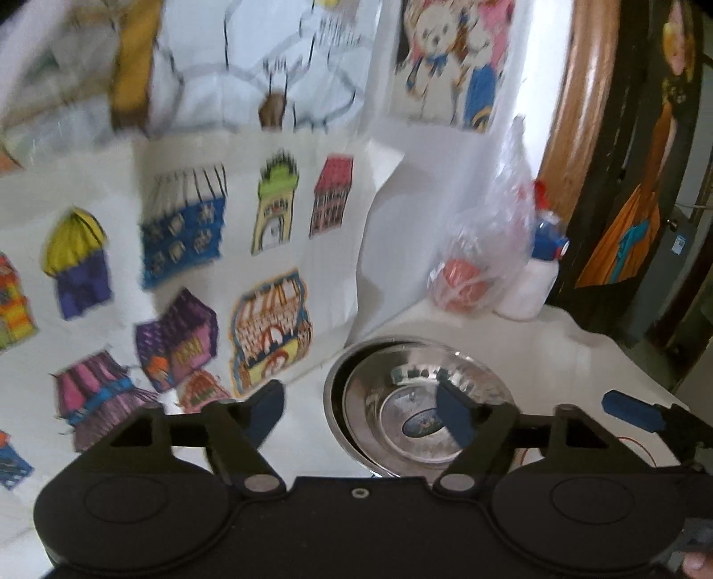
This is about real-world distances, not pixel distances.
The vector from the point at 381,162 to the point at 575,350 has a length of 38.8 cm.
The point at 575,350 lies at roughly 41.2 cm from the camera.
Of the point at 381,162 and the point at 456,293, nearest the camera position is the point at 381,162.
